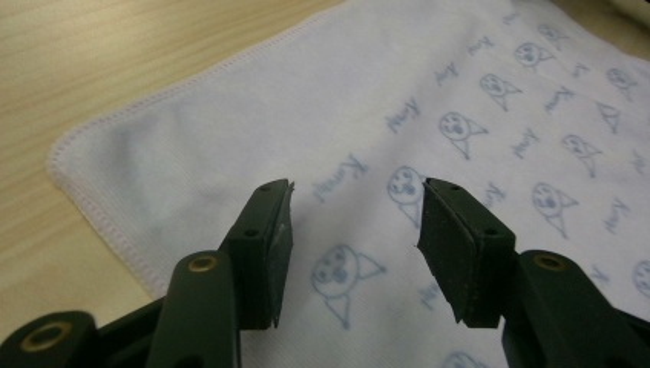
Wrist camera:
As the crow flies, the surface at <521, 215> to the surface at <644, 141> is 5.5 in.
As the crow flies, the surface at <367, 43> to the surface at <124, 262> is 6.7 in.
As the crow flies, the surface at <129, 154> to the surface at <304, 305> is 3.5 in.
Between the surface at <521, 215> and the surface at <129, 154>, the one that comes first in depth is the surface at <129, 154>.
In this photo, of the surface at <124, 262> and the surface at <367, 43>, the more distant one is the surface at <367, 43>.
